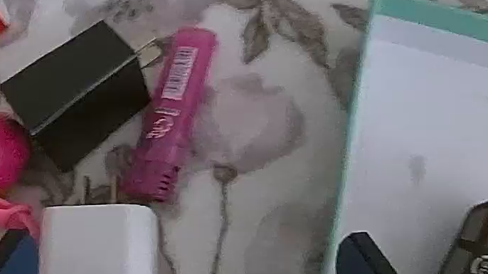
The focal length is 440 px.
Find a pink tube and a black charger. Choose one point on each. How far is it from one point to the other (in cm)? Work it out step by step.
Pink tube: at (173, 114), depth ≈ 18.0 cm
Black charger: at (80, 93), depth ≈ 15.8 cm
Offset in the image plane ≈ 3.5 cm
Depth offset = 18.0 − 15.8 = 2.2 cm
Distance = √(offset in the image plane² + depth offset²) = √(3.5² + 2.2²) = 4.1 cm
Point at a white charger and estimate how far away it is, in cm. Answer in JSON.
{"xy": [102, 264], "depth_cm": 14.0}
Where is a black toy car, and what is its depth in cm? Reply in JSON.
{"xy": [486, 246], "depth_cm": 11.8}
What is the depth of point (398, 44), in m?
0.186
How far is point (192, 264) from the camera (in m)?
0.161
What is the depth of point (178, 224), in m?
0.170
